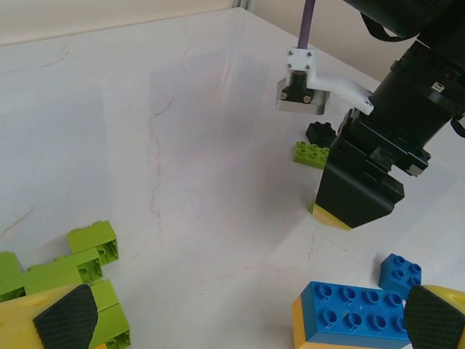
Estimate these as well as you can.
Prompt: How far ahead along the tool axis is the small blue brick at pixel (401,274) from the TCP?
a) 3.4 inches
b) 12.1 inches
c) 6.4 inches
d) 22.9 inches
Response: c) 6.4 inches

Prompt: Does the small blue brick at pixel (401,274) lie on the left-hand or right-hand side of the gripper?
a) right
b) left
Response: a) right

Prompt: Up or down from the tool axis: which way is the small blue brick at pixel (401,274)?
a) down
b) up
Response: a) down

